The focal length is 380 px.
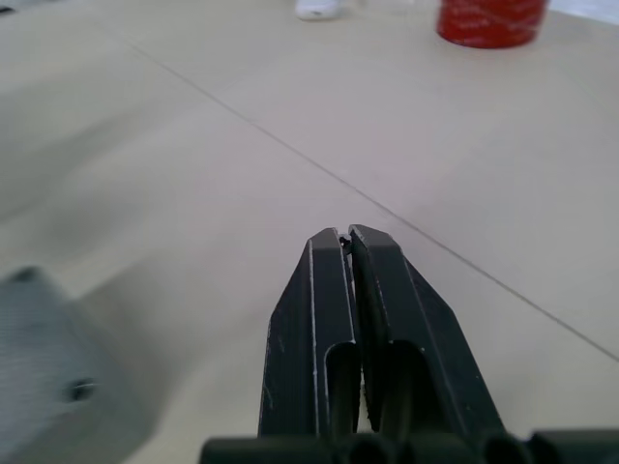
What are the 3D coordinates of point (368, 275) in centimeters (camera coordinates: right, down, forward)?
(1.1, 0.8, 7.2)

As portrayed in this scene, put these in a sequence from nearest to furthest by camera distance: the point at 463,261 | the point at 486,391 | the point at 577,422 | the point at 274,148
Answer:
the point at 486,391
the point at 577,422
the point at 463,261
the point at 274,148

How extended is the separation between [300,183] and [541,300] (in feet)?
0.551

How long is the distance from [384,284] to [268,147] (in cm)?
25.7

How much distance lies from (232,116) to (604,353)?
12.39 inches

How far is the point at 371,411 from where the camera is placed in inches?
2.62

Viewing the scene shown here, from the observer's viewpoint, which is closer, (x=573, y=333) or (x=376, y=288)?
(x=376, y=288)

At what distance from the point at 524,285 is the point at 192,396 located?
18.0cm

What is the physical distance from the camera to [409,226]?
0.241 m

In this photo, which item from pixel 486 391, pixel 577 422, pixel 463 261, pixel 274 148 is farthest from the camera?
pixel 274 148

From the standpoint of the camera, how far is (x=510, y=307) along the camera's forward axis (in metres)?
0.195

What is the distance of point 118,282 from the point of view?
0.217 metres

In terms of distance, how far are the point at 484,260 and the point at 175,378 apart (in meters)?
0.178

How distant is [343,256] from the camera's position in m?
0.075

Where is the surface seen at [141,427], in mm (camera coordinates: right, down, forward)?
(-71, 83, 156)

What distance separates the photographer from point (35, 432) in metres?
0.123

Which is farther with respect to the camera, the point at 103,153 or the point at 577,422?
the point at 103,153

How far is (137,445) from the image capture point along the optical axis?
151 millimetres

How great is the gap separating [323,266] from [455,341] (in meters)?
0.027

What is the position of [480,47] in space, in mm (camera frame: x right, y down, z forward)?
(192, -207, 420)

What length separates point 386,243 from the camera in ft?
0.259

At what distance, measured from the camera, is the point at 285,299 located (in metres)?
0.069

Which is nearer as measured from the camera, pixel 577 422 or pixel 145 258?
pixel 577 422
